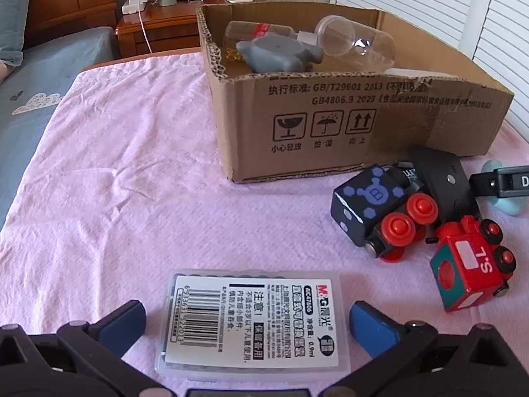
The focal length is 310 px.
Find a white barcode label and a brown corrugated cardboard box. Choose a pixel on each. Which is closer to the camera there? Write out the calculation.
White barcode label: at (251, 321), depth: about 14.6 cm
Brown corrugated cardboard box: at (335, 123), depth: about 17.6 cm
Comparison: 14.6 < 17.6
Closer to the camera: white barcode label
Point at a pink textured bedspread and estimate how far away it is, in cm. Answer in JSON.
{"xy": [116, 183], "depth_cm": 20.5}
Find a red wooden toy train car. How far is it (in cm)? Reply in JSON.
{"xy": [470, 270], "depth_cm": 13.2}
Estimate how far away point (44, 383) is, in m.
0.056
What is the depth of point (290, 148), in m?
0.185
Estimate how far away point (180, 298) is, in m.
0.152
